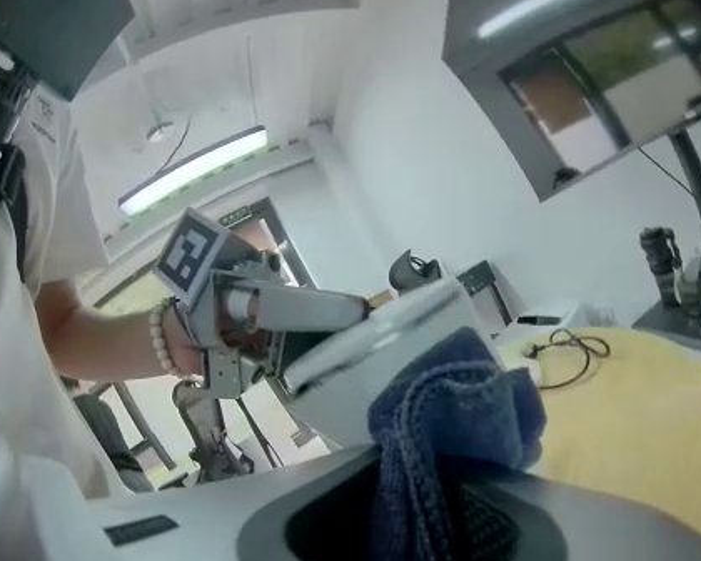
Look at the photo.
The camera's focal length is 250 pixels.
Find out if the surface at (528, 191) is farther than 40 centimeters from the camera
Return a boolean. True
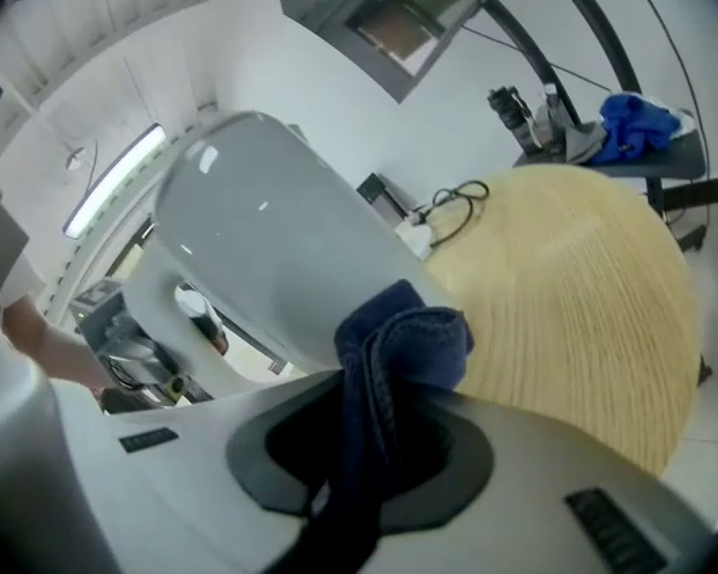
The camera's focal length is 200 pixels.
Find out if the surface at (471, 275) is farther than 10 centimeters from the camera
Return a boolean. True
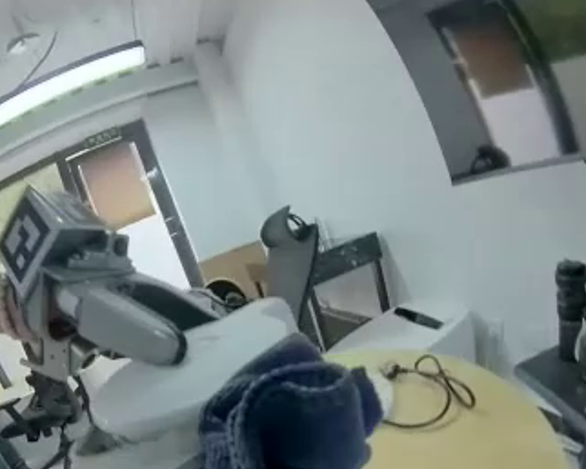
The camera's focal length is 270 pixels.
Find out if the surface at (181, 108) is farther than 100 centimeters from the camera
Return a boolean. True
